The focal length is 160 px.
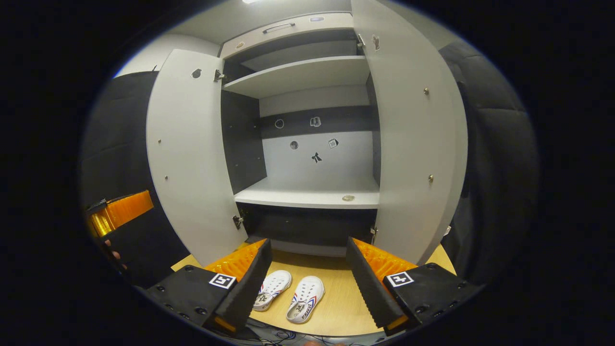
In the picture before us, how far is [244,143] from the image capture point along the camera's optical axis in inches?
21.33

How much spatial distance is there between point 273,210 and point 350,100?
668mm

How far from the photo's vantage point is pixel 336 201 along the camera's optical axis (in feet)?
1.353

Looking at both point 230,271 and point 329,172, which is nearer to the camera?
point 230,271

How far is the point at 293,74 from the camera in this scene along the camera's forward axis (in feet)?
1.208

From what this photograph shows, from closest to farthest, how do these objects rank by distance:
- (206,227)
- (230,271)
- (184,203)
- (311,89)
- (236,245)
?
(230,271), (184,203), (206,227), (236,245), (311,89)

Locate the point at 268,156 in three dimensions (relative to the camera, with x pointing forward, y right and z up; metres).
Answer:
(0.682, -0.183, 0.102)

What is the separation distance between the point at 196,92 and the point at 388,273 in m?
0.544

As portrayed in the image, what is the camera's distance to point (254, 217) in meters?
0.588

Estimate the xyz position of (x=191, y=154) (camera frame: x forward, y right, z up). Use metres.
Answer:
(0.312, -0.306, 0.064)

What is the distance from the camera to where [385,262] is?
3.47 inches

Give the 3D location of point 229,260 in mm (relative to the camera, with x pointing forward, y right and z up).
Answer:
(92, -62, -75)

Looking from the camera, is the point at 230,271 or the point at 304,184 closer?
the point at 230,271

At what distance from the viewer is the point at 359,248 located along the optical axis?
0.117 m

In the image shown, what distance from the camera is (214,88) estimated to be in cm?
33.9

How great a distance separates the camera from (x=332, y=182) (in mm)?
587

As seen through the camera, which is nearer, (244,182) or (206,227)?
(206,227)

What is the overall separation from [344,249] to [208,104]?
670 millimetres

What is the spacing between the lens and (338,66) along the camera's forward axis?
1.044ft

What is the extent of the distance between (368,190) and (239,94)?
0.617 meters

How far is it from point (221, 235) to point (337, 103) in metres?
0.689

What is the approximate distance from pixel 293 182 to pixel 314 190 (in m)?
0.136

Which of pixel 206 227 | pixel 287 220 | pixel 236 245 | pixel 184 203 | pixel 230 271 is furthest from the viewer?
pixel 287 220
